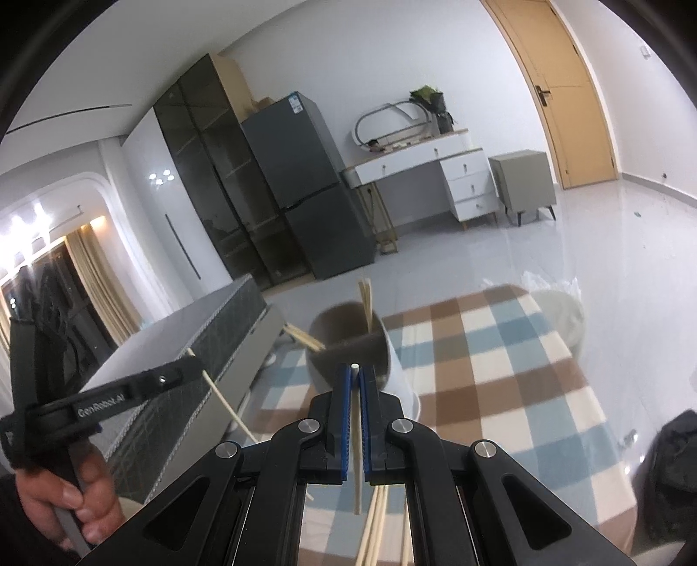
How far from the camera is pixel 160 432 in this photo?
0.579 m

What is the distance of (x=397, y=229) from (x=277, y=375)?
2.001m

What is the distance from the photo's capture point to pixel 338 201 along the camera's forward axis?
1.761 meters

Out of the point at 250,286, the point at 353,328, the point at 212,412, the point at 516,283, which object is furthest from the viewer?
the point at 250,286

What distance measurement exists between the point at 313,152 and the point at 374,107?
0.770 meters

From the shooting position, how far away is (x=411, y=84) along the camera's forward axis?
162.4cm

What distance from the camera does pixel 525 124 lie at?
160.0 centimetres

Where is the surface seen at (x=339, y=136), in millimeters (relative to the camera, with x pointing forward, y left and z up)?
(1957, 135, 1411)

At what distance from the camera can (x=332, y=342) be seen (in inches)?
14.06

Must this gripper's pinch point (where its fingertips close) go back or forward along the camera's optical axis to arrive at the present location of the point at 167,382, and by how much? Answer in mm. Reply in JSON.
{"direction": "forward", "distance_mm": 19}

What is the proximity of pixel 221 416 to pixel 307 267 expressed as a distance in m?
1.531

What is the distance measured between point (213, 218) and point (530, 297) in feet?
7.730

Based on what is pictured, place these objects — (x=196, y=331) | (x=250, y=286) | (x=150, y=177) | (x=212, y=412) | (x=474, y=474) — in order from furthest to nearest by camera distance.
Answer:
(x=150, y=177)
(x=250, y=286)
(x=196, y=331)
(x=212, y=412)
(x=474, y=474)

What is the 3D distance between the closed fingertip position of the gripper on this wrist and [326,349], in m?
0.211

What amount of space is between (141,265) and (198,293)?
747 mm

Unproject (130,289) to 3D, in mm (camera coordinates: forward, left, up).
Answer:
(2768, 3128, 187)

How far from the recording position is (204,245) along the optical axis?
2.181 meters

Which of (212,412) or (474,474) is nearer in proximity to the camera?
(474,474)

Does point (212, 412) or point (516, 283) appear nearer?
point (212, 412)

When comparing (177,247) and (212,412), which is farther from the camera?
(177,247)

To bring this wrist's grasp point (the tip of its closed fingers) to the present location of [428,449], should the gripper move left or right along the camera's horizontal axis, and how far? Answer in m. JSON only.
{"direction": "right", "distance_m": 0.020}

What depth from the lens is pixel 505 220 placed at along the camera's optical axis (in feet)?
5.663

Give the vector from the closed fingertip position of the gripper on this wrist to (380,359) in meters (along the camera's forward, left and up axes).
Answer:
(0.197, -0.030, -0.034)

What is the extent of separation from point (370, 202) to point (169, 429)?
213.1 cm

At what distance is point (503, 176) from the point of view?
4.613 feet

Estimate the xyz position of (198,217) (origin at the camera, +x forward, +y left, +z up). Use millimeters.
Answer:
(2041, 1414, 770)

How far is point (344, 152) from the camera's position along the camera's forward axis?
2030mm
